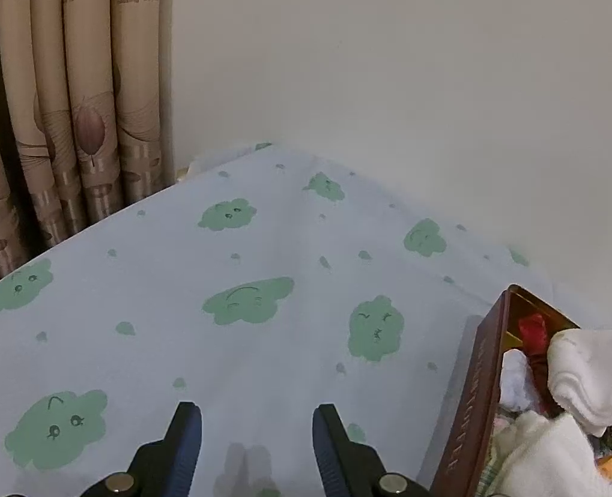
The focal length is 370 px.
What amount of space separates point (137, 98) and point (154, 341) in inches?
19.65

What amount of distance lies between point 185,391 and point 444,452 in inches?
6.52

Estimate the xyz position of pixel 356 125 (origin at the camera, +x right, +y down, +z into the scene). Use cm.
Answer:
(6.9, -16.4, 47.2)

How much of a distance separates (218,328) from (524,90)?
405 millimetres

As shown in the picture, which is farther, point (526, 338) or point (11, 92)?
point (11, 92)

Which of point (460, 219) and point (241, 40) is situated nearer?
point (460, 219)

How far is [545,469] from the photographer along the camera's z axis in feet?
0.396

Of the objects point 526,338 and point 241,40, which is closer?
point 526,338

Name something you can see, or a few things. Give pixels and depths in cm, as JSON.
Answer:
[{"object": "beige curtain", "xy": [51, 79], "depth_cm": 42.2}]

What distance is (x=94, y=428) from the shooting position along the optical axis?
154 millimetres

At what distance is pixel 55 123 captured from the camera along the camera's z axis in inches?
18.25

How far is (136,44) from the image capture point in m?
0.496

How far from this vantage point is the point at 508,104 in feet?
1.177

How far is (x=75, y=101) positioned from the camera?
1.558ft

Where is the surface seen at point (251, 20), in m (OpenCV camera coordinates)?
(-0.065, -0.337, 0.463)

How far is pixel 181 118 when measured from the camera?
0.618 m

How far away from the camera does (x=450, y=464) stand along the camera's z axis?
0.174 metres

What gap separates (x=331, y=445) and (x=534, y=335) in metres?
0.222
